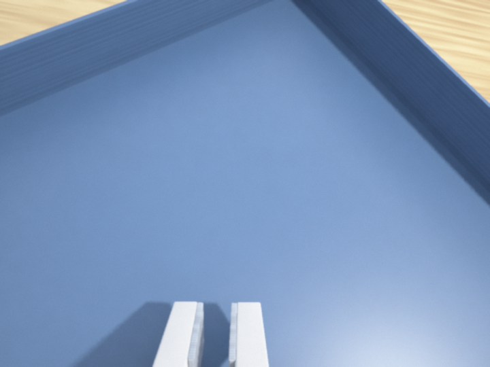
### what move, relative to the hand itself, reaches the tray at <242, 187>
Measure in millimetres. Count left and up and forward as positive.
(-11, 39, 62)

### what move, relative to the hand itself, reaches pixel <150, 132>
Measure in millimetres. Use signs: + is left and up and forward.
(41, 67, 77)

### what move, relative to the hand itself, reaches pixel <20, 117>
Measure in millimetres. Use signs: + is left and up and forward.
(107, 76, 70)

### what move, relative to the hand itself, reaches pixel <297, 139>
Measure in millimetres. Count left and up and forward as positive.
(-43, 59, 89)

